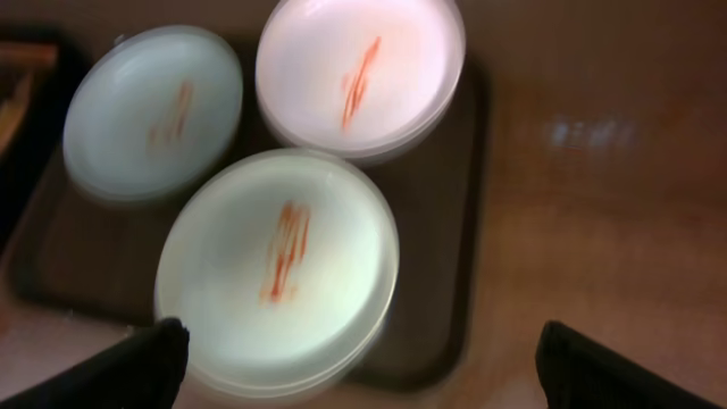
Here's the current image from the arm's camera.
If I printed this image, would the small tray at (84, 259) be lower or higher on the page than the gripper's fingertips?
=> The small tray at (84, 259) is higher in the image.
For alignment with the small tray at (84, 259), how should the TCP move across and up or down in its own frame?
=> Shift 0.259 meters to the left and 0.118 meters down.
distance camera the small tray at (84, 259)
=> Estimated at 0.341 meters.
